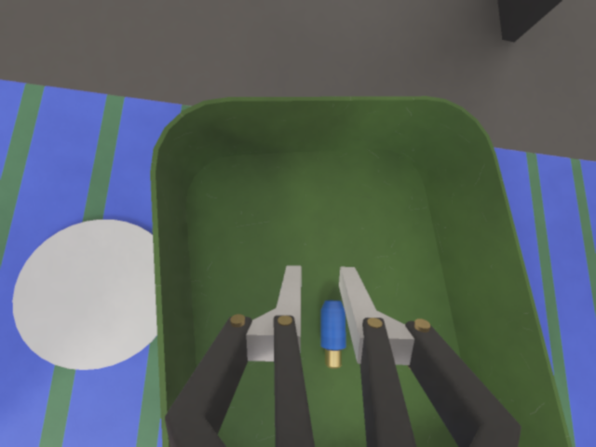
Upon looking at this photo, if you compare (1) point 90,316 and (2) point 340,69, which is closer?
(1) point 90,316

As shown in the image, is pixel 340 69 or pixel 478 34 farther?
pixel 478 34

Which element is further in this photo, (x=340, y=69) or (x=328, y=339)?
(x=340, y=69)

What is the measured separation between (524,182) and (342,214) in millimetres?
198

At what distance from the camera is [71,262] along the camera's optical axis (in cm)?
18.8

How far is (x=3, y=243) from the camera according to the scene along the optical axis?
187 millimetres

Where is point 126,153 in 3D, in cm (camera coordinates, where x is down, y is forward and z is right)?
(-5.4, 21.2, -13.3)

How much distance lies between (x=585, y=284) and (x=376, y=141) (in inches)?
9.87

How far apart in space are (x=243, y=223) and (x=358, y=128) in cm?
11.4

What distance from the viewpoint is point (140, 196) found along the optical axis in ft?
0.68

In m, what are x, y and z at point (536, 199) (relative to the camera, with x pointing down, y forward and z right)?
(-0.024, 0.275, 0.239)

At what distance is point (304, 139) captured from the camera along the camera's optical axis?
0.21 metres

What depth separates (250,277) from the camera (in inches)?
8.21

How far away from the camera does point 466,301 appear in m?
0.22

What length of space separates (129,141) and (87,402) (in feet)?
0.60

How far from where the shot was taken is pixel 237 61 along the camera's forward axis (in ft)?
4.08

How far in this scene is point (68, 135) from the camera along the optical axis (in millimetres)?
207
